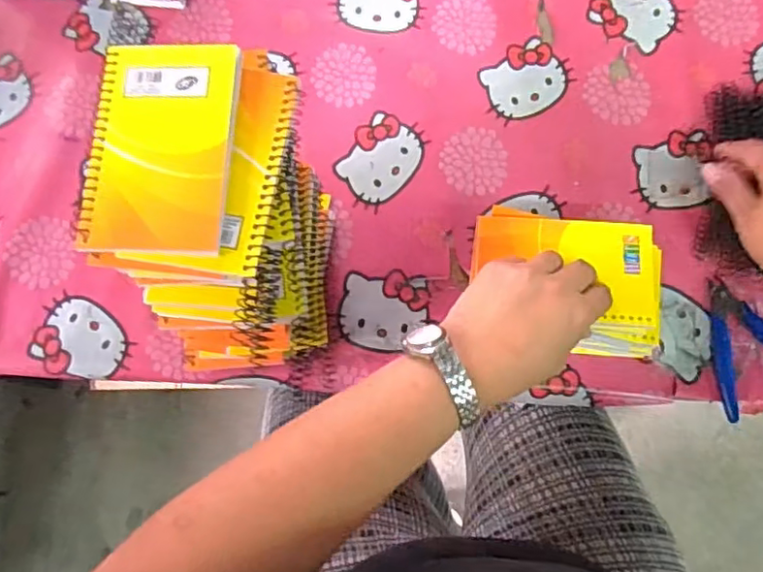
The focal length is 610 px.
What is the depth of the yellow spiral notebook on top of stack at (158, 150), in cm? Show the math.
Opposite edges: (171, 45), (146, 253)
Real span ≈ 12.4 cm
Span in pixels = sqrt((171 - 146)^2 + (253 - 45)^2) = 209 px
Depth = focal length * real span / span in pixels = 610 * 12.4 / 209 = 36.2 cm
